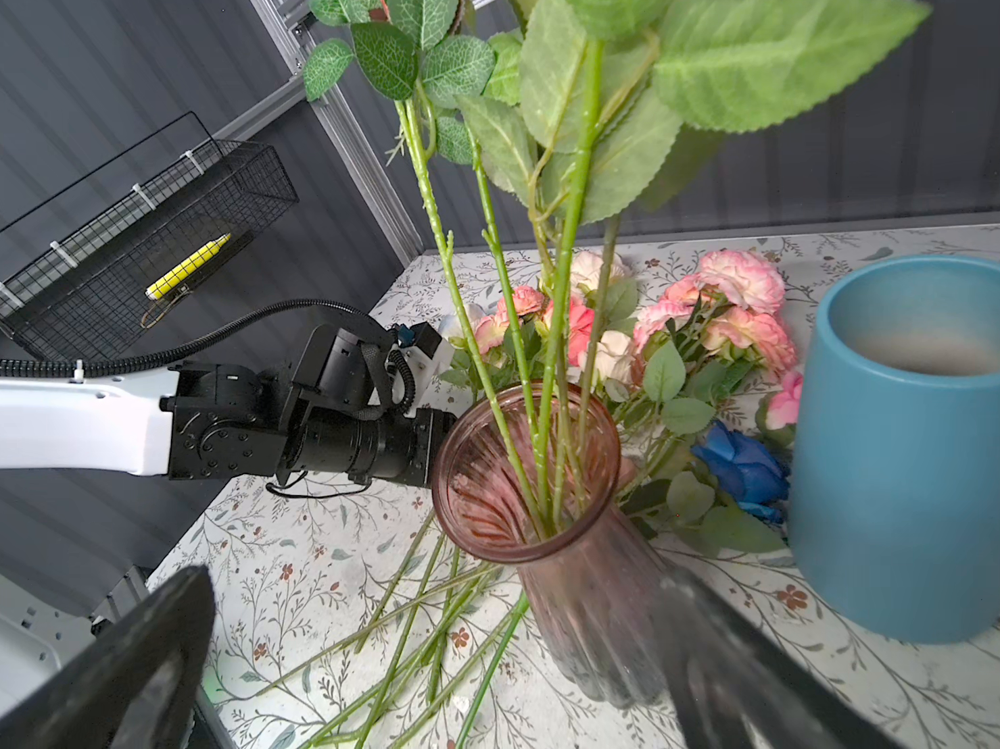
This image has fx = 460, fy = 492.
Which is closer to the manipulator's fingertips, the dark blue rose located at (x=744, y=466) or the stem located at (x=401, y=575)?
the dark blue rose
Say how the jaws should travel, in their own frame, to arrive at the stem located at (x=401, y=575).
left 1.6 inches; down 13.0 inches; forward 10.1 inches
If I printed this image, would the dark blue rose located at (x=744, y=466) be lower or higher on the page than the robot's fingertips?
higher
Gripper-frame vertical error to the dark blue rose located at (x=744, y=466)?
down 5.4 inches
